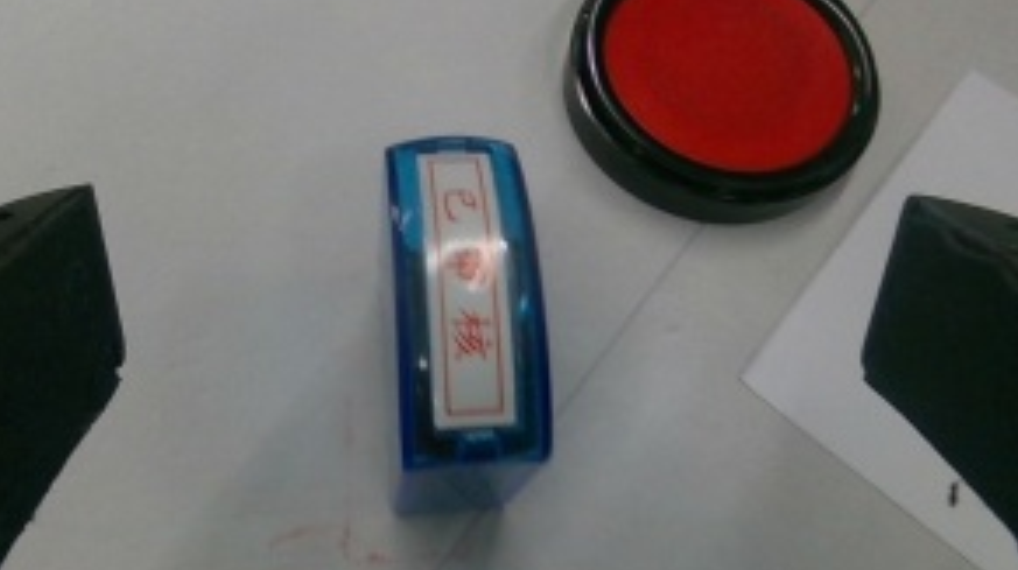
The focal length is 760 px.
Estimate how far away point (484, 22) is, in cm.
18.3
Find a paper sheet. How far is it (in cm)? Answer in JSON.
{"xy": [998, 159], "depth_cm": 17.4}
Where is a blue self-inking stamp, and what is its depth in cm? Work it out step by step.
Pixel: (470, 295)
Edge pixels: (397, 325), (544, 322)
Span in the image = sqrt((544 - 397)^2 + (325 - 322)^2) = 147 px
True span ≈ 1.9 cm
Depth = focal length * true span / span in the image = 760 * 1.9 / 147 = 9.8 cm
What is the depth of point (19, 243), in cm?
7.2
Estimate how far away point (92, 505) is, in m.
0.140
